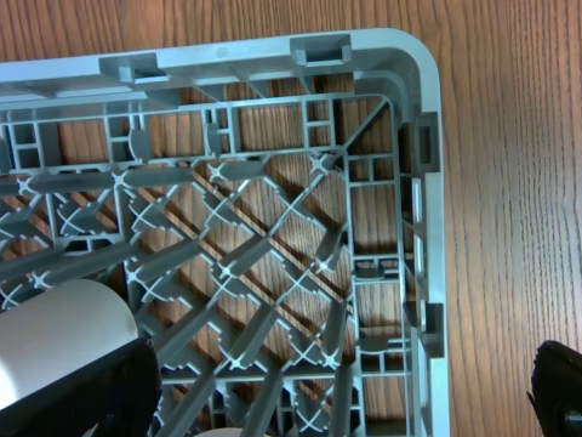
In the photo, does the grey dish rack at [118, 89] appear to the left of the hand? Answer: Yes
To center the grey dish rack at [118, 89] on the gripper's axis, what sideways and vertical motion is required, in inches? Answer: Left 5.3 in, then up 1.7 in
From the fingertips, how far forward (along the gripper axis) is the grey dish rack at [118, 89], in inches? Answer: Approx. 6.5 in
